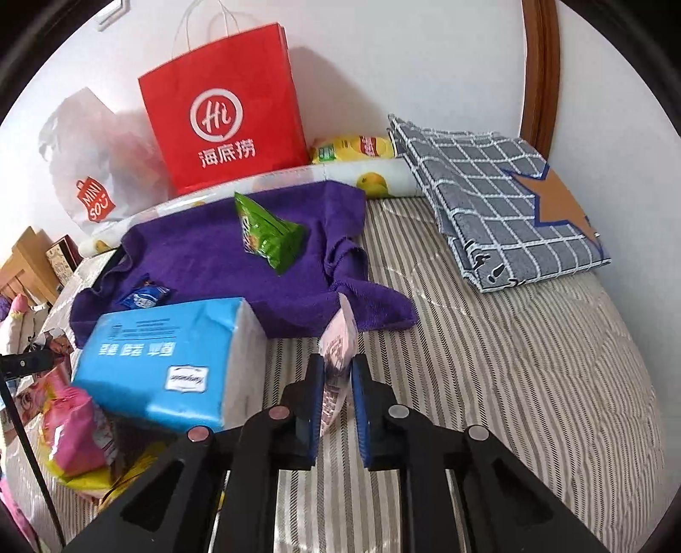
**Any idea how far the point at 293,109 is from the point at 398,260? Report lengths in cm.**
25.1 cm

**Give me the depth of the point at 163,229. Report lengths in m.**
0.330 m

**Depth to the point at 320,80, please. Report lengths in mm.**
335 mm

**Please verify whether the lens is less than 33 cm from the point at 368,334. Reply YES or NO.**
YES

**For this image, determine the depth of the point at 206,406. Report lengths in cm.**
11.1 cm

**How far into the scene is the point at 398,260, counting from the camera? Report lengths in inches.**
10.2 in

